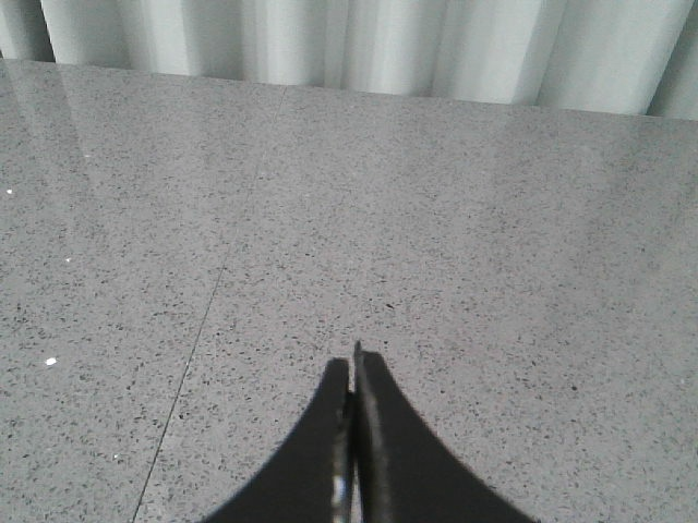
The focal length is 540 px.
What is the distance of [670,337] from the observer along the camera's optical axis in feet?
1.223

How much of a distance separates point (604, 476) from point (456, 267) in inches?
6.77

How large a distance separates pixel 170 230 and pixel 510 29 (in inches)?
17.09

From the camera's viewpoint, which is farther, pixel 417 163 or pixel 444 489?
pixel 417 163

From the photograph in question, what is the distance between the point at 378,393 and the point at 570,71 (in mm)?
655

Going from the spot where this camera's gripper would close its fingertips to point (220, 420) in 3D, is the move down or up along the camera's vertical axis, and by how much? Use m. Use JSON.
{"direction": "down", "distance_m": 0.063}

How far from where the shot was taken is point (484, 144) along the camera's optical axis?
0.569 meters

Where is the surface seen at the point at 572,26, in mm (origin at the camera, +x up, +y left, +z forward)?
(253, -257, 616)

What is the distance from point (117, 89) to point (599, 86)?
55.9 centimetres

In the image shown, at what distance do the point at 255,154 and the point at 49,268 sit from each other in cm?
21.3

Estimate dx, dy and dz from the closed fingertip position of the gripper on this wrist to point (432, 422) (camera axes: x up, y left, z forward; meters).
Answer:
(-0.067, -0.047, 0.191)

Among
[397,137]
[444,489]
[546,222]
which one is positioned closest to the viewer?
[444,489]

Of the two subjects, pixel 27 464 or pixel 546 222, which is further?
pixel 546 222

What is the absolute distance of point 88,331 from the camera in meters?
0.339

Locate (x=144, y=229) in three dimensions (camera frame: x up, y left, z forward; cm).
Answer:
(1.5, 15.7, 42.0)

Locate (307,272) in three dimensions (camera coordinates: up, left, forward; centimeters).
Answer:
(-1.8, 2.8, 39.5)

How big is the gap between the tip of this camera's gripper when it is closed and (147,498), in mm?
199

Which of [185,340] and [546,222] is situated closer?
[185,340]

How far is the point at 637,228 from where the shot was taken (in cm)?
47.1

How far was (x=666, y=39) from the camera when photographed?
60.7 cm

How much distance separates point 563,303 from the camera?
391 mm

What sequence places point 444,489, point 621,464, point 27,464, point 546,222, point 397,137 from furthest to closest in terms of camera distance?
point 397,137, point 546,222, point 621,464, point 27,464, point 444,489

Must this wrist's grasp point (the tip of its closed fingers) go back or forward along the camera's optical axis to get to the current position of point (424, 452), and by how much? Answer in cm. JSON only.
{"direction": "back", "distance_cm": 4.0}

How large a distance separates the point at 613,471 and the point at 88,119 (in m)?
0.541

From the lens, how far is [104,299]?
361 millimetres

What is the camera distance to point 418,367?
1.103 feet

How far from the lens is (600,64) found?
63.1cm
